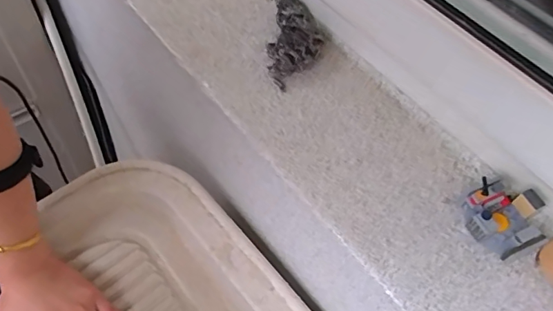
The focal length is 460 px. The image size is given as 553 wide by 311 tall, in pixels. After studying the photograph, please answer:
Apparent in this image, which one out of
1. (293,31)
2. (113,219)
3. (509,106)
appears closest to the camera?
(509,106)

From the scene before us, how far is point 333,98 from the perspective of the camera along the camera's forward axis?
17.30 inches

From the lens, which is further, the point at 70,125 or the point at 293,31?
the point at 70,125

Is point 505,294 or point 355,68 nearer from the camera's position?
point 505,294

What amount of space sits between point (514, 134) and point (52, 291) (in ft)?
1.47

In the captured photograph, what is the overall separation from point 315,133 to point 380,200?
0.272 feet

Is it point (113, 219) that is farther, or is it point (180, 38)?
point (113, 219)

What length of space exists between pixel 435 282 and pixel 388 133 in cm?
13.6

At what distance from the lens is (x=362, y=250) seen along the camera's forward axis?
362mm

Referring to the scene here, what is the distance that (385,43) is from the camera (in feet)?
1.37

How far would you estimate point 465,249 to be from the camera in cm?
36.9

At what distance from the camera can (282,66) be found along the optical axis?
0.44 metres

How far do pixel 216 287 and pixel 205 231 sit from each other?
7.6cm

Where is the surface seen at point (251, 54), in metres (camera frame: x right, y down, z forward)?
(-0.026, -0.102, 0.464)

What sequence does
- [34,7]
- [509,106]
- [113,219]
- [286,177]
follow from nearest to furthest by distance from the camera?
1. [509,106]
2. [286,177]
3. [113,219]
4. [34,7]

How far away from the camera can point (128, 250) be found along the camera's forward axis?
0.52m

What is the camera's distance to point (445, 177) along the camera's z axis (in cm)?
40.5

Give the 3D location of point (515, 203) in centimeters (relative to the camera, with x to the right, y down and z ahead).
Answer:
(18.9, 3.8, 37.7)

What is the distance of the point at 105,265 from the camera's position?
50.7cm

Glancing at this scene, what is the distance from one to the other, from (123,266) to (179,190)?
10.7 cm

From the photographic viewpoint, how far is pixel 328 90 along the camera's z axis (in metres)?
0.45

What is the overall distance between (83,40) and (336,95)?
1.817 ft

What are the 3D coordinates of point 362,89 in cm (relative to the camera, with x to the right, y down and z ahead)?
(8.1, -6.3, 44.7)
